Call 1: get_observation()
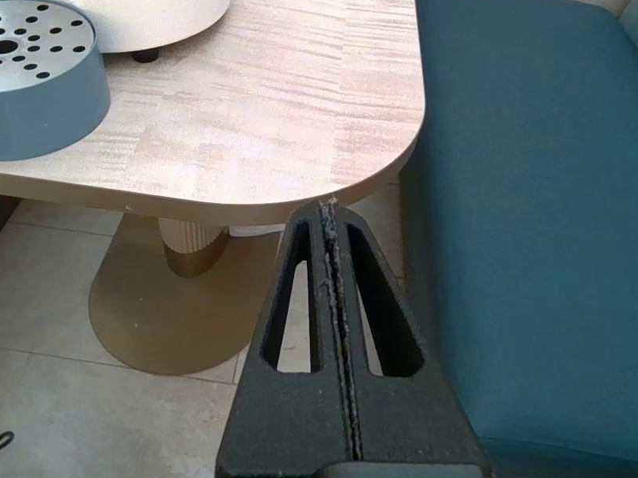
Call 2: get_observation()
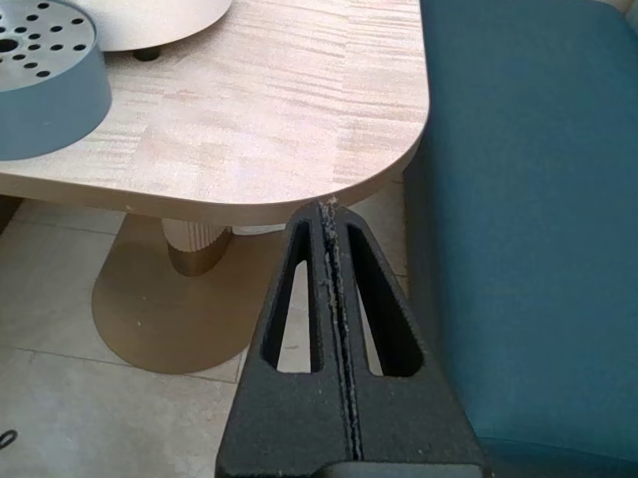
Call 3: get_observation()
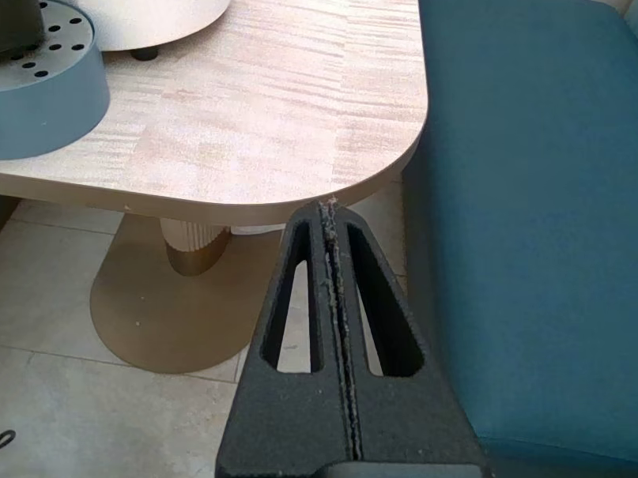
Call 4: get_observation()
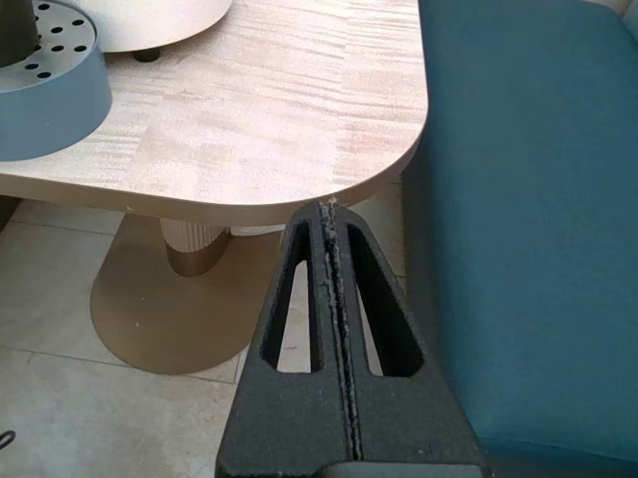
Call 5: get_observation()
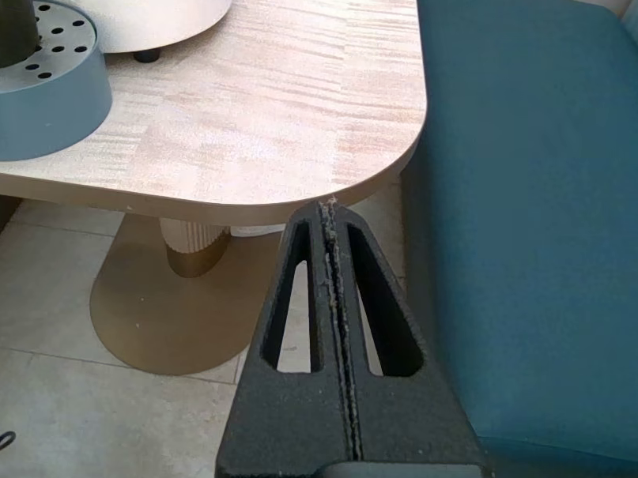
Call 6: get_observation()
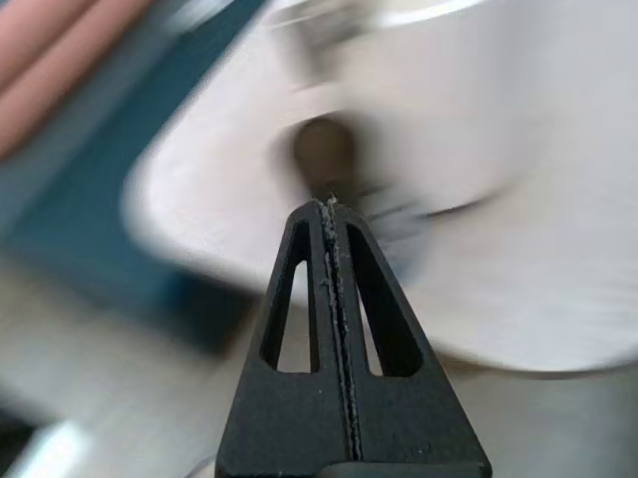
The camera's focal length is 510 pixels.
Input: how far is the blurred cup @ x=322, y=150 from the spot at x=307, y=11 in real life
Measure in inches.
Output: Approximately 4.2 inches.
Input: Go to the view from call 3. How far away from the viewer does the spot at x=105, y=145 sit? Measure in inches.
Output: Its depth is about 12.8 inches.
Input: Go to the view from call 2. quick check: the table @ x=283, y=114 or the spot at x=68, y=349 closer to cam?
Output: The table @ x=283, y=114 is closer.
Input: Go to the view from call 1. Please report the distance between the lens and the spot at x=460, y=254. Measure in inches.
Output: Its depth is about 28.9 inches.
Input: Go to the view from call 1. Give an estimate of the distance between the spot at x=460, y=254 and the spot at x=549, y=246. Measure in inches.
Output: Close to 5.3 inches.
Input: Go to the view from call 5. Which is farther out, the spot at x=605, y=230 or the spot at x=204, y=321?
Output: The spot at x=204, y=321 is further.
